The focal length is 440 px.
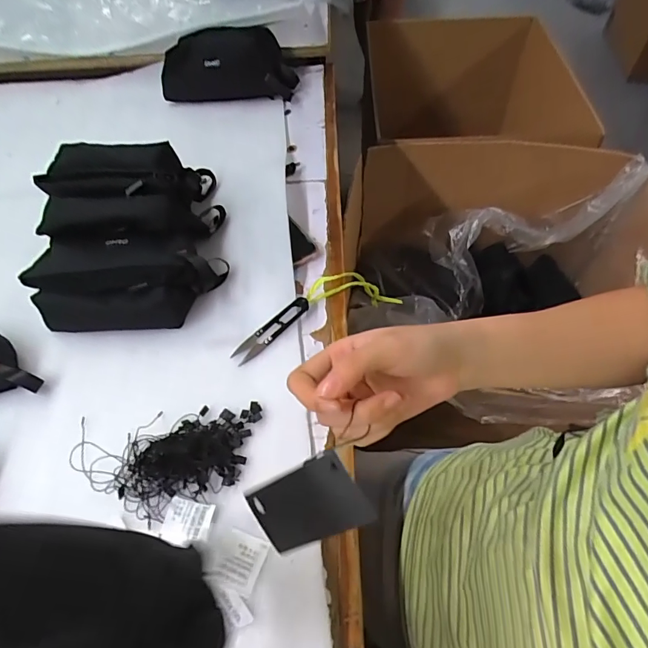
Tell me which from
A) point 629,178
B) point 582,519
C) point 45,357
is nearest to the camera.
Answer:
point 582,519

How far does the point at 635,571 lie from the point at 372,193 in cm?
89.0

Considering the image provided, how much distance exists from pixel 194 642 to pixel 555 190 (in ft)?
3.87

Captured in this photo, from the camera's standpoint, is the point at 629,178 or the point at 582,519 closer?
the point at 582,519

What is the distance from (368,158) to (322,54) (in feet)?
0.74

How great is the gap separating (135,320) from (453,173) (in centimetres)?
78.7

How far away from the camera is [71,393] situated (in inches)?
17.83

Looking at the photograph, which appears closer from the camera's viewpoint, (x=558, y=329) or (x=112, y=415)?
(x=558, y=329)

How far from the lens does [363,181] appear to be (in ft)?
3.23

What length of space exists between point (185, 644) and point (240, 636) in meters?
0.09

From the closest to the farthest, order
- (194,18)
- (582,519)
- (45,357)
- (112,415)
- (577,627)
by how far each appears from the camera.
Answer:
(577,627) → (582,519) → (112,415) → (45,357) → (194,18)

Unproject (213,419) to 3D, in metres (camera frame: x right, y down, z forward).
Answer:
(-0.108, 0.094, 0.427)

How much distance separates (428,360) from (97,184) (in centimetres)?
44.7

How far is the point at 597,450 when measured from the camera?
310 millimetres

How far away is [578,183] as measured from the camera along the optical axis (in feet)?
3.58

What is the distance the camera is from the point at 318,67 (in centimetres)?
78.4

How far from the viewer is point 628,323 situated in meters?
0.35

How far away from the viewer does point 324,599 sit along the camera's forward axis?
0.34 metres

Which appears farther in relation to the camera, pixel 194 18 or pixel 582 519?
pixel 194 18

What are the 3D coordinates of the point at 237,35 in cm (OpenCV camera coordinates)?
(-13.8, -46.1, 69.9)

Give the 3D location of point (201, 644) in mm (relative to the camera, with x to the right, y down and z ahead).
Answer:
(-72, 187, 255)

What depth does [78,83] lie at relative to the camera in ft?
2.56

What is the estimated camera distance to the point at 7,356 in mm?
471
